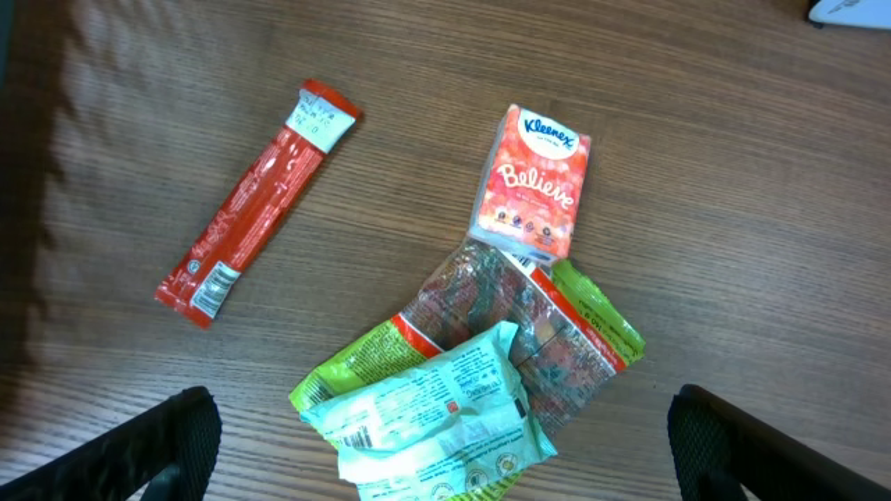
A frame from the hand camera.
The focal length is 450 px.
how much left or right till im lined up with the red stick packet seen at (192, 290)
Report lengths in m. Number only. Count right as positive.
-0.142
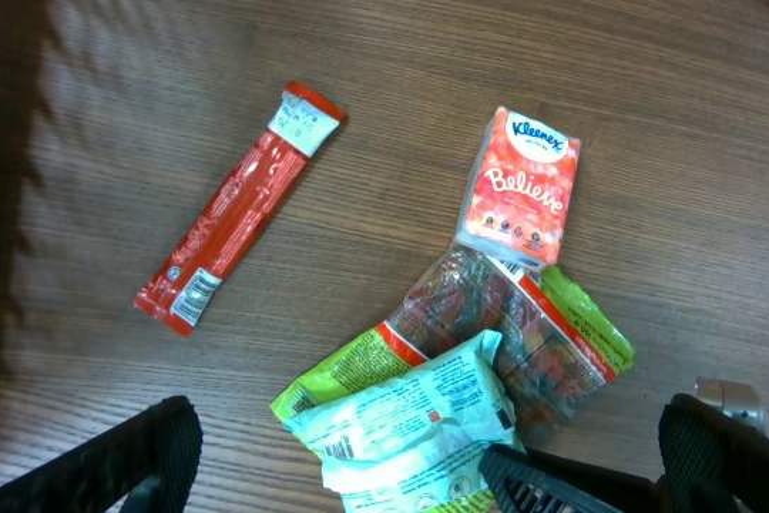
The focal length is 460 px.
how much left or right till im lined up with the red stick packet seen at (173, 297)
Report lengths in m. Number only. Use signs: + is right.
-0.142
